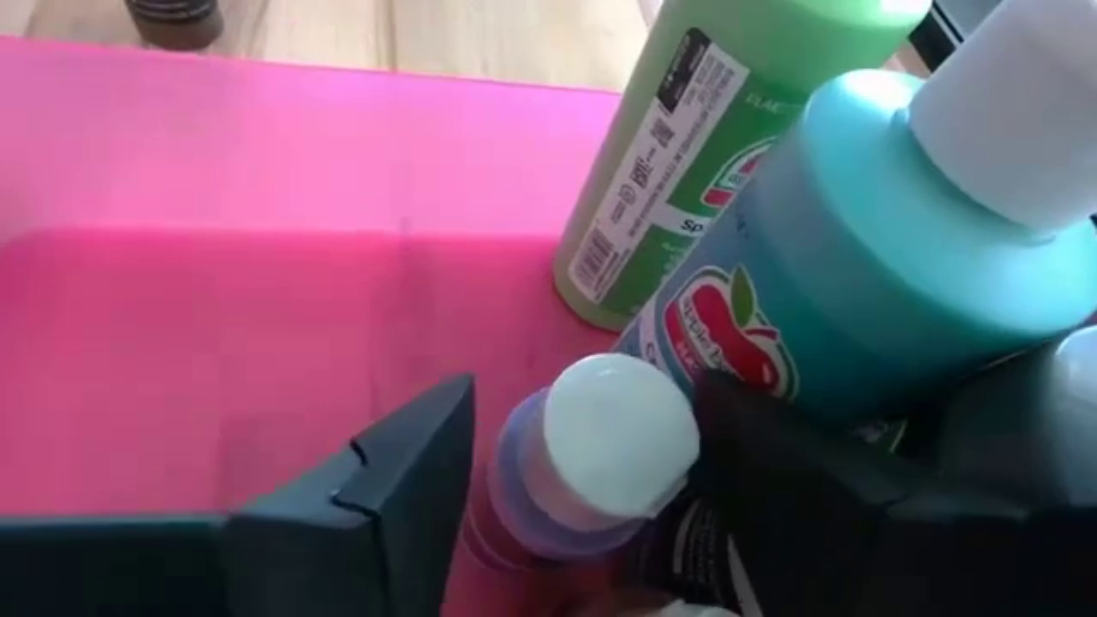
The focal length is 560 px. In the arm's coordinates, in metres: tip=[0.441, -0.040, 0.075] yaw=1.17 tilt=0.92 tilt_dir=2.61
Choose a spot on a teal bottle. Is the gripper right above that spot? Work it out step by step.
Teal bottle: pixel (857, 257)
Where the gripper would land: (599, 399)
Gap right in the picture ≈ 0.026 m
Gap up in the picture ≈ 0.006 m
Picture right, in the arm's axes = (cos(yaw), sin(yaw)) = (cos(1.17), sin(1.17)) = (0.390, 0.921)
Picture up, in the arm's axes = (-sin(yaw), cos(yaw)) = (-0.921, 0.390)
Move = gap right · picture right + gap up · picture up = 0.026 · (0.390, 0.921) + 0.006 · (-0.921, 0.390) = (0.005, 0.026) m
Goal = tip + move = (0.441, -0.040) + (0.005, 0.026) = (0.446, -0.014) m
Distance to move = √(0.005² + 0.026²) = 0.026 m
Lined up (within 0.02 m)? 0.026 ≥ 0.02, so no
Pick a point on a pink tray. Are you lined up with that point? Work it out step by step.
Pink tray: pixel (204, 293)
Where the gripper would land: (599, 399)
Gap right in the picture ≈ -0.114 m
Gap up in the picture ≈ 0.059 m
Picture right, in the arm's axes = (cos(yaw), sin(yaw)) = (cos(1.17), sin(1.17)) = (0.390, 0.921)
Picture up, in the arm's axes = (-sin(yaw), cos(yaw)) = (-0.921, 0.390)
Move = gap right · picture right + gap up · picture up = -0.114 · (0.390, 0.921) + 0.059 · (-0.921, 0.390) = (-0.099, -0.082) m
Goal = tip + move = (0.441, -0.040) + (-0.099, -0.082) = (0.342, -0.122) m
Distance to move = √((-0.099)² + (-0.082)²) = 0.129 m
Lined up (within 0.02 m)? 0.129 ≥ 0.02, so no
